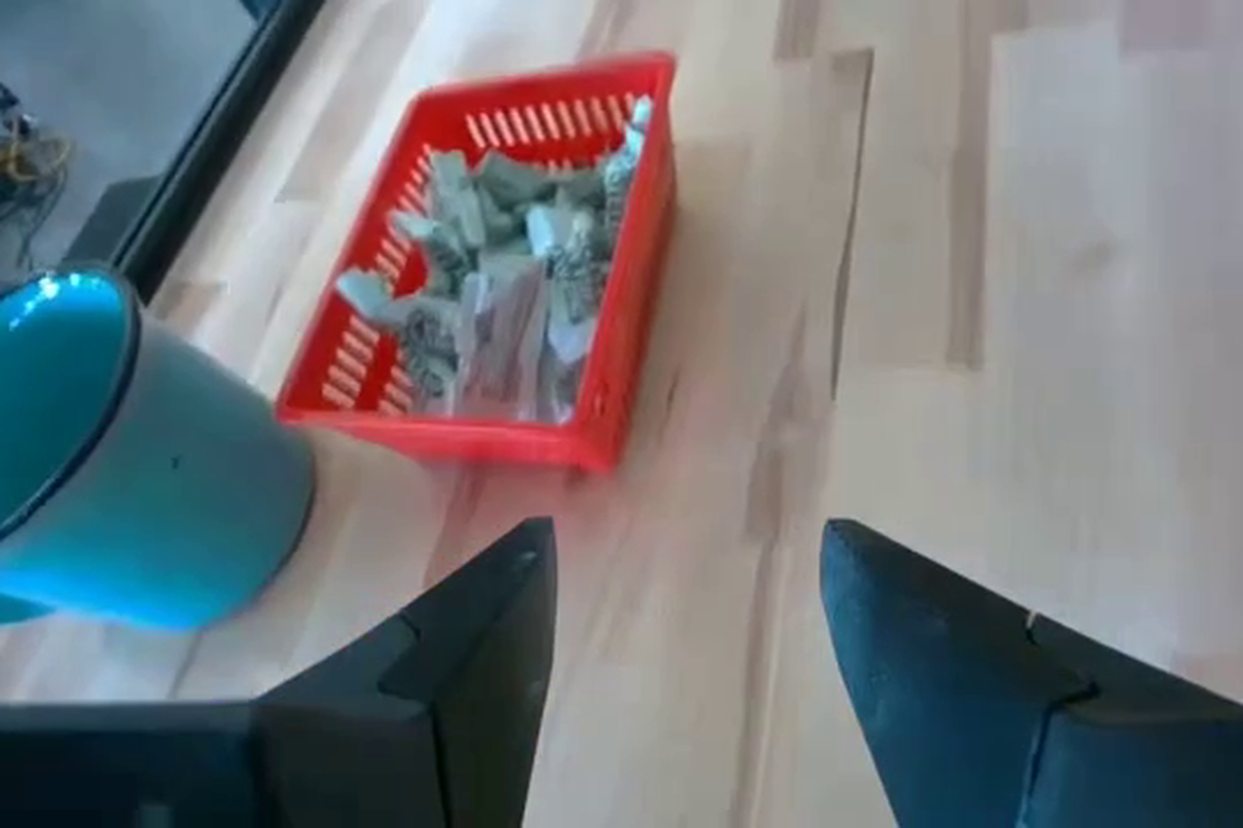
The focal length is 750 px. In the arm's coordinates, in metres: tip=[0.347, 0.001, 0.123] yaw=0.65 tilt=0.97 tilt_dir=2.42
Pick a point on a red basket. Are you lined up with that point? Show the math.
Red basket: pixel (548, 116)
Going straight down, the gripper lands at: (778, 721)
Error right in the image ≈ -0.059 m
Error up in the image ≈ 0.215 m
Image right, in the arm's axes = (cos(yaw), sin(yaw)) = (cos(0.65), sin(0.65)) = (0.796, 0.605)
Image up, in the arm's axes = (-sin(yaw), cos(yaw)) = (-0.605, 0.796)
Move = error right × image right + error up × image up = -0.059 × (0.796, 0.605) + 0.215 × (-0.605, 0.796) = (-0.177, 0.135) m
Goal = tip + move = (0.347, 0.001) + (-0.177, 0.135) = (0.170, 0.136) m
Distance to move = √((-0.177)² + 0.135²) = 0.223 m
Lined up (within 0.02 m)? 0.223 ≥ 0.02, so no
